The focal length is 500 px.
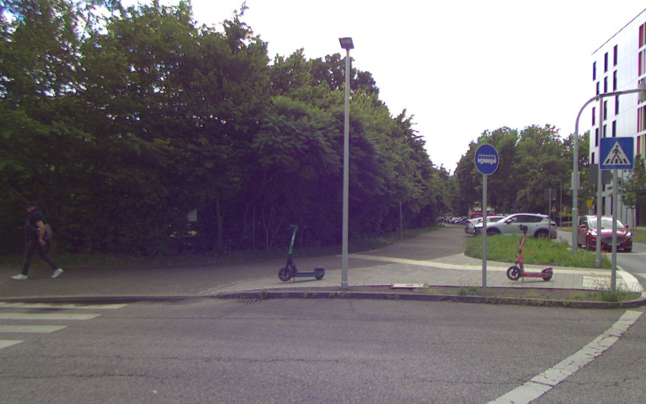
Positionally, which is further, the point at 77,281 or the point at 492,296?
the point at 77,281

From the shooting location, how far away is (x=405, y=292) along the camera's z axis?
385 inches

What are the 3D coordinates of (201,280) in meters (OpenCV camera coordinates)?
(-2.88, 1.79, 12.08)

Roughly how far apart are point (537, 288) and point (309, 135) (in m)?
8.12

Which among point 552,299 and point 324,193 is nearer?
point 552,299

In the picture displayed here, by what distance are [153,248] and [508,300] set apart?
11.5 metres

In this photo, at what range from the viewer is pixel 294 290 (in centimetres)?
1018

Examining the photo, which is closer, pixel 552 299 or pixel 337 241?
pixel 552 299

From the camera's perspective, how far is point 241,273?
1300 centimetres

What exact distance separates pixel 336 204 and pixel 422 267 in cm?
697

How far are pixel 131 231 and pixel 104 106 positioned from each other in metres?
3.87

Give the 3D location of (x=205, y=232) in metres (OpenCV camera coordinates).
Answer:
(-4.23, 1.05, 18.39)

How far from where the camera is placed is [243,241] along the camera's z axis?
18995 millimetres

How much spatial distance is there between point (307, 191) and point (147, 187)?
5.84 m

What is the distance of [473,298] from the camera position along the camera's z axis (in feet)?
30.7

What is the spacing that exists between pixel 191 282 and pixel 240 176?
8513mm

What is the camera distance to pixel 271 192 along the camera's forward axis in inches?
695

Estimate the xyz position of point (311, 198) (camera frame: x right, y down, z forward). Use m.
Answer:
(-0.42, -0.13, 19.70)

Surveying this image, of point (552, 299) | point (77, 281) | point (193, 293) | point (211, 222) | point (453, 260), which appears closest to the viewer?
point (552, 299)

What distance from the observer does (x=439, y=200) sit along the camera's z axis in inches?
1892

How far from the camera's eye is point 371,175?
18.3 m

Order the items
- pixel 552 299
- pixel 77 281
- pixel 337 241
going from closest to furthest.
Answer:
pixel 552 299 < pixel 77 281 < pixel 337 241

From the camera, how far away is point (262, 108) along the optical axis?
16.3 m
